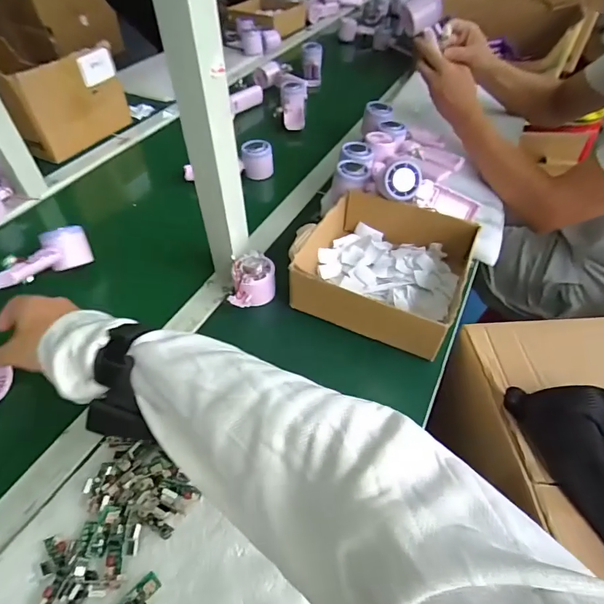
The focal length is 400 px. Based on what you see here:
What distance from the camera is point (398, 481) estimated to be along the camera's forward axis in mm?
214

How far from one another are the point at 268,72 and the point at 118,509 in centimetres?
101.2

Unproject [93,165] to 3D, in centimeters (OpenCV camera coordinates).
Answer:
(-41.6, -27.2, 80.5)

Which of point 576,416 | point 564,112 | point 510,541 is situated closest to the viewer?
point 510,541

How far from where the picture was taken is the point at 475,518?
19.5 cm

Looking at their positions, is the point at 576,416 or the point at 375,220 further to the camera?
the point at 375,220

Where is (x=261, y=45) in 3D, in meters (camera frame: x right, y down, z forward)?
(-0.116, -0.737, 1.156)

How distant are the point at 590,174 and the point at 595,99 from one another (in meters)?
0.365

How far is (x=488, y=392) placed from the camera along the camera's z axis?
0.469 metres

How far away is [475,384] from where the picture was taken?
19.25 inches

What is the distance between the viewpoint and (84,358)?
1.030ft

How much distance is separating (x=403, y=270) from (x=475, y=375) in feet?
0.552

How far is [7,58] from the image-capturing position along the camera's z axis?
37.63 inches

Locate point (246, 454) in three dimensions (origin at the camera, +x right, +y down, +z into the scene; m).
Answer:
(-0.036, 0.098, 0.260)

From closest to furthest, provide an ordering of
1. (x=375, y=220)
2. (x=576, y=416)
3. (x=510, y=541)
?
(x=510, y=541) < (x=576, y=416) < (x=375, y=220)

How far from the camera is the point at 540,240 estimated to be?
0.815 m

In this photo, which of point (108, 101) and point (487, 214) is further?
point (108, 101)

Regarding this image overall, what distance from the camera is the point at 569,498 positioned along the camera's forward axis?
39.3 cm

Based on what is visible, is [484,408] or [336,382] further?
[336,382]

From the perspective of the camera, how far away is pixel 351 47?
1.269 metres

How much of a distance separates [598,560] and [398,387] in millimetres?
243

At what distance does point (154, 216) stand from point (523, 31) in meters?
1.040

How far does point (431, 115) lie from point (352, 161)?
12.86 inches
